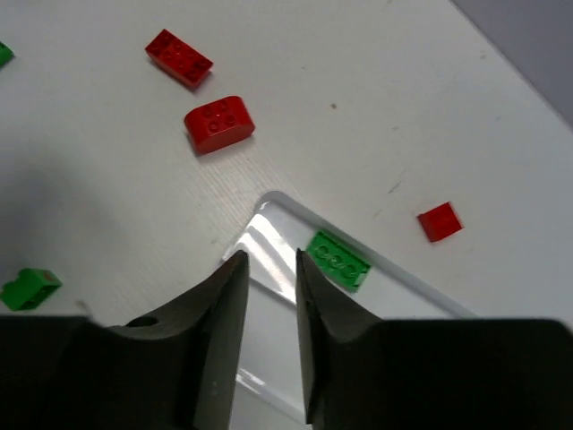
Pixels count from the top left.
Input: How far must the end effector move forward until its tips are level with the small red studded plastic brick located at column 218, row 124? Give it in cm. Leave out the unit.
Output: 19.2
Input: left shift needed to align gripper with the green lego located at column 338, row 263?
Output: no
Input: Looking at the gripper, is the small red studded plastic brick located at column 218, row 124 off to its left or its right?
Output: left
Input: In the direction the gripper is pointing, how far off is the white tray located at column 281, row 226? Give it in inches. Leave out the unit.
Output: 5.4
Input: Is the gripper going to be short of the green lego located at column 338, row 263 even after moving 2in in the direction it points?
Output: yes
